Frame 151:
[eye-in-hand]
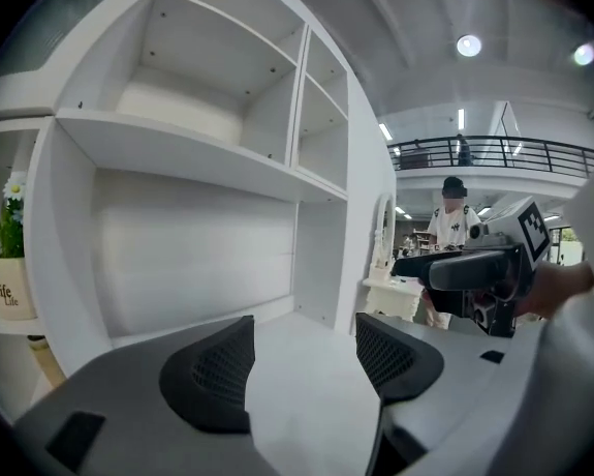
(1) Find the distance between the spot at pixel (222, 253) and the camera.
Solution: Roughly 49.4 centimetres
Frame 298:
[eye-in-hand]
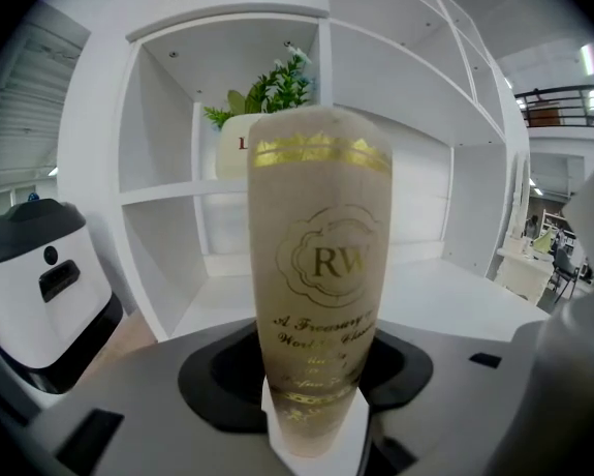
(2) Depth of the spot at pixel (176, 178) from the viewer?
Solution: Roughly 28.3 centimetres
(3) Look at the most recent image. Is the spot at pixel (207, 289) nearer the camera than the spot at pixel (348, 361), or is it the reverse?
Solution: The spot at pixel (348, 361)
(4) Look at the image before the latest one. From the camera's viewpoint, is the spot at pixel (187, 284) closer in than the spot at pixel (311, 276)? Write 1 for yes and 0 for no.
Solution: 1
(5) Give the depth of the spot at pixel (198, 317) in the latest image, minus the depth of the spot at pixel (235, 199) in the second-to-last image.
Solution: -23.5 centimetres
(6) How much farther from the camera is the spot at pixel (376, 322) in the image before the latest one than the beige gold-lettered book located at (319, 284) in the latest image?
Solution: 2.0 centimetres
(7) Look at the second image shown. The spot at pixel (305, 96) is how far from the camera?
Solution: Roughly 16.1 centimetres
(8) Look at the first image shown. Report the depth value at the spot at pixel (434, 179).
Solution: Roughly 276.9 centimetres
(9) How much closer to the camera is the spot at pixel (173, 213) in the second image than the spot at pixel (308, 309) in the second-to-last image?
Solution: 38.2 centimetres
